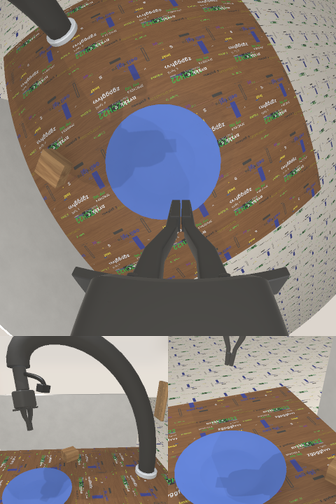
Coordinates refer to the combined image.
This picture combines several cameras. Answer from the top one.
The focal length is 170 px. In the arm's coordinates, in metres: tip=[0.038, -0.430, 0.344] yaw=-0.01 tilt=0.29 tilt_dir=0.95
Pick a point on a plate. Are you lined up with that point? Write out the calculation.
Plate: pixel (162, 159)
Going straight down, the gripper lands at: (163, 166)
Offset right in the picture ≈ -0.002 m
Offset up in the picture ≈ 0.015 m
Picture right, in the arm's axes = (cos(yaw), sin(yaw)) = (cos(-0.01), sin(-0.01)) = (1.000, -0.010)
Picture up, in the arm's axes = (-sin(yaw), cos(yaw)) = (0.010, 1.000)
Move = offset right × picture right + offset up × picture up = -0.002 × (1.000, -0.010) + 0.015 × (0.010, 1.000) = (-0.002, 0.015) m
Target = tip + move = (0.038, -0.430) + (-0.002, 0.015) = (0.036, -0.415) m
Length of the move = √((-0.002)² + 0.015²) = 0.015 m
Lined up (within 0.02 m)? 0.015 < 0.02, so yes
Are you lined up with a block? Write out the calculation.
Block: pixel (53, 167)
Going straight down, the gripper lands at: (163, 166)
Offset right in the picture ≈ -0.240 m
Offset up in the picture ≈ 0.009 m
Picture right, in the arm's axes = (cos(yaw), sin(yaw)) = (cos(-0.01), sin(-0.01)) = (1.000, -0.010)
Picture up, in the arm's axes = (-sin(yaw), cos(yaw)) = (0.010, 1.000)
Move = offset right × picture right + offset up × picture up = -0.240 × (1.000, -0.010) + 0.009 × (0.010, 1.000) = (-0.240, 0.011) m
Target = tip + move = (0.038, -0.430) + (-0.240, 0.011) = (-0.202, -0.419) m
Length of the move = √((-0.240)² + 0.011²) = 0.240 m
Lined up (within 0.02 m)? 0.240 ≥ 0.02, so no
